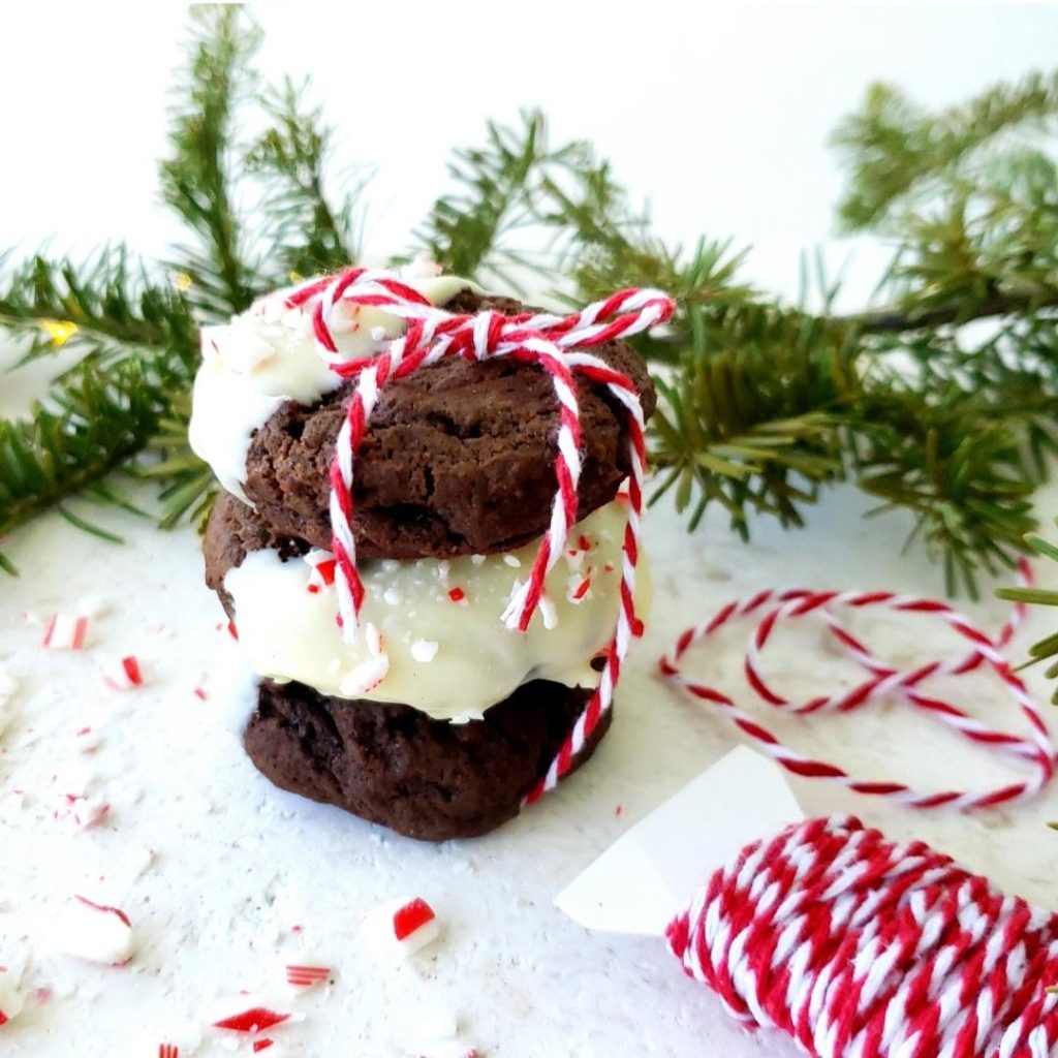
the red and white candy shard at column 249, row 1015 longest dimension (centimetres):
1.1
the stack of cookie at column 414, row 554 est. width (centimetres):
5.4
the red and white candy shard at column 249, row 1015 - width (centimetres):
0.5
deeper object, the pine sprig at column 302, row 189 vs the bottom chocolate cookie at column 412, row 755:
pine sprig
the red and white candy shard at column 249, row 1015 camera distance (centimetres):
24.3
